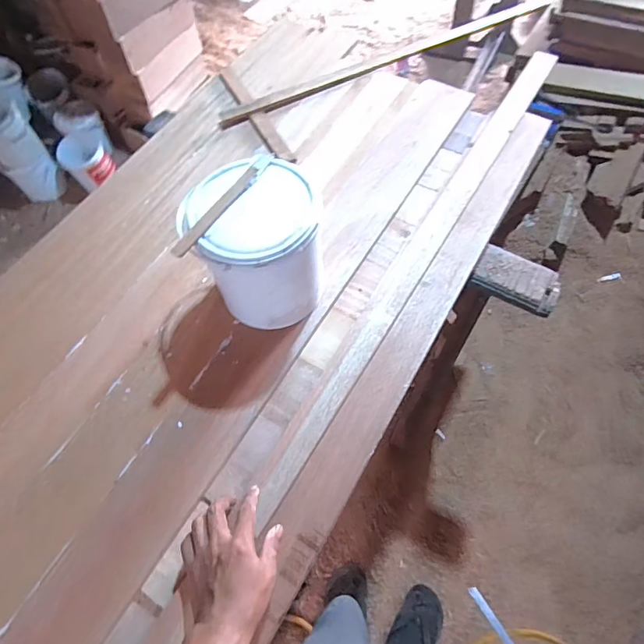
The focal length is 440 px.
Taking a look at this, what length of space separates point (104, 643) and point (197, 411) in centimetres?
29.6

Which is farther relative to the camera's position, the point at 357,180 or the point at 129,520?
the point at 357,180

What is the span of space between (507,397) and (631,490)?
41.5 cm

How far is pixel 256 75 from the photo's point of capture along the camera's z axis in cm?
99.2

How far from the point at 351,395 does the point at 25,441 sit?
1.573 feet

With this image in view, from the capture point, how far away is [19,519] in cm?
59.4

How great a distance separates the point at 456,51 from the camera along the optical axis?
2.221 meters

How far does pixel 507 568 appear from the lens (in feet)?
3.991

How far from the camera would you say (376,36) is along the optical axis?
2.314 metres

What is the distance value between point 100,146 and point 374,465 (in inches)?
61.96

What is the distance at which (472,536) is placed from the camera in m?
1.259

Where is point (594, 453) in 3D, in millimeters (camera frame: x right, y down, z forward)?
(838, 404, 1340)

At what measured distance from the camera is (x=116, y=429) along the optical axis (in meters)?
0.644

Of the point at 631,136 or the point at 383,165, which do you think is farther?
the point at 631,136

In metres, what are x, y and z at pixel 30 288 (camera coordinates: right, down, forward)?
(-0.501, -0.057, 0.750)

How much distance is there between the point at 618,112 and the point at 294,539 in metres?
1.710

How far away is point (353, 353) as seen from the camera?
26.80 inches

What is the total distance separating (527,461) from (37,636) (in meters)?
1.298

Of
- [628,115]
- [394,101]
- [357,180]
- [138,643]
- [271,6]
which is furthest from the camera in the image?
[271,6]

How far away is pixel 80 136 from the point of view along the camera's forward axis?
1.702 meters

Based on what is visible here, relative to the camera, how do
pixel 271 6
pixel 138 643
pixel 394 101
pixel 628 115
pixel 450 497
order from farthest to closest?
1. pixel 271 6
2. pixel 628 115
3. pixel 450 497
4. pixel 394 101
5. pixel 138 643

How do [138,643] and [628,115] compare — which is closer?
[138,643]

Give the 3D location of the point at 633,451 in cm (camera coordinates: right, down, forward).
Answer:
(94.2, 39.2, 131.8)
